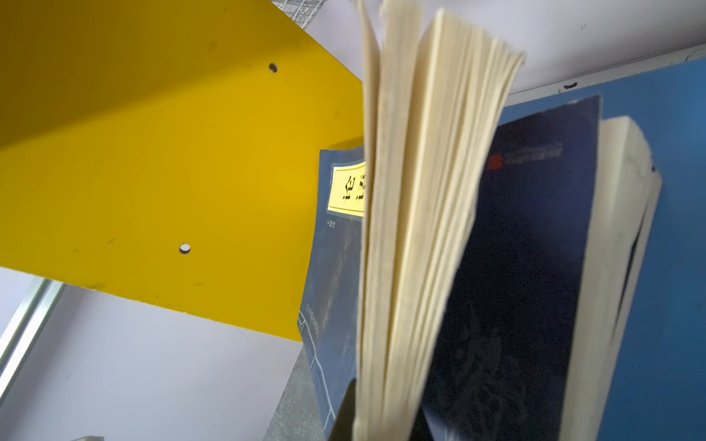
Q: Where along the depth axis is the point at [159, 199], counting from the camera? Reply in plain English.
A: In camera coordinates, the point at [159, 199] has a depth of 189 millimetres.
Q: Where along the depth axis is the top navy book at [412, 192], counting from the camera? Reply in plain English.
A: In camera coordinates, the top navy book at [412, 192] has a depth of 65 millimetres.
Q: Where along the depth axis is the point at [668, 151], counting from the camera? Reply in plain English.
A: In camera coordinates, the point at [668, 151] has a depth of 110 millimetres.
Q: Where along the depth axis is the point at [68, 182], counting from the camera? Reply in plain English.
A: In camera coordinates, the point at [68, 182] has a depth of 170 millimetres.
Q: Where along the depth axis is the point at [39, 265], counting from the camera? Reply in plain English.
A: In camera coordinates, the point at [39, 265] has a depth of 168 millimetres.
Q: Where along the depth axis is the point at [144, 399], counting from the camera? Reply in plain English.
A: In camera coordinates, the point at [144, 399] has a depth of 524 millimetres.
